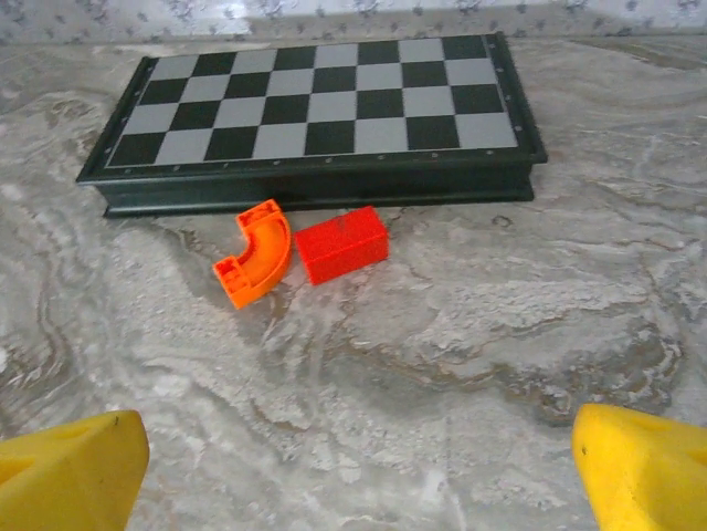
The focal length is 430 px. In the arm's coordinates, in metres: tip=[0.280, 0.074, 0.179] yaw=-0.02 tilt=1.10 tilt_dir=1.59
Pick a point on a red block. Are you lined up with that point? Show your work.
Red block: at (341, 243)
Spot straight below the gripper: (386, 523)
Offset right in the picture ≈ -0.020 m
Offset up in the picture ≈ 0.162 m
Picture right, in the arm's axes = (cos(yaw), sin(yaw)) = (cos(-0.02), sin(-0.02)) = (1.000, -0.020)
Picture up, in the arm's axes = (-sin(yaw), cos(yaw)) = (0.020, 1.000)
Move = offset right · picture right + offset up · picture up = -0.020 · (1.000, -0.020) + 0.162 · (0.020, 1.000) = (-0.017, 0.162) m
New position = tip + move = (0.280, 0.074) + (-0.017, 0.162) = (0.263, 0.236) m
Length of the move = √((-0.017)² + 0.162²) = 0.163 m
Lined up (within 0.02 m)? 0.163 ≥ 0.02, so no
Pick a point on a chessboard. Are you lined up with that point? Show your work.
Chessboard: at (322, 110)
Spot straight below the gripper: (386, 523)
Offset right in the picture ≈ -0.035 m
Offset up in the picture ≈ 0.292 m
Picture right, in the arm's axes = (cos(yaw), sin(yaw)) = (cos(-0.02), sin(-0.02)) = (1.000, -0.020)
Picture up, in the arm's axes = (-sin(yaw), cos(yaw)) = (0.020, 1.000)
Move = offset right · picture right + offset up · picture up = -0.035 · (1.000, -0.020) + 0.292 · (0.020, 1.000) = (-0.029, 0.293) m
New position = tip + move = (0.280, 0.074) + (-0.029, 0.293) = (0.251, 0.367) m
Length of the move = √((-0.029)² + 0.293²) = 0.294 m
Lined up (within 0.02 m)? 0.294 ≥ 0.02, so no
